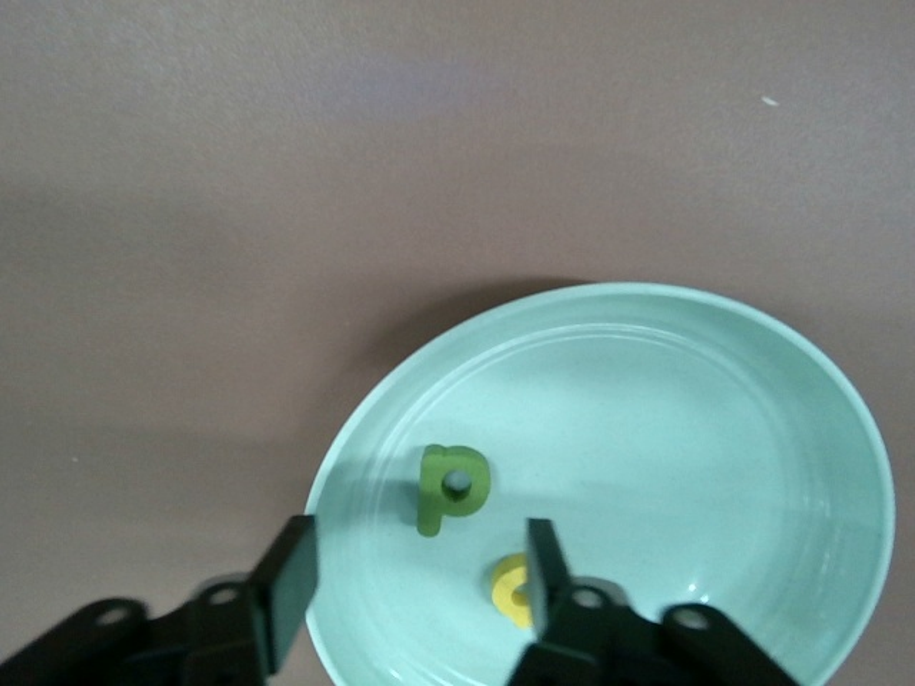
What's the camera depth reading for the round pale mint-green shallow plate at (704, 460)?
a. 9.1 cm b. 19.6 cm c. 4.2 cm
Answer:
b.
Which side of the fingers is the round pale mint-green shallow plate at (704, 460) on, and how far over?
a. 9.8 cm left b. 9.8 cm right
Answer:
b.
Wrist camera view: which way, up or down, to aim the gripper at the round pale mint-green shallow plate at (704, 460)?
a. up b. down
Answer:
a.
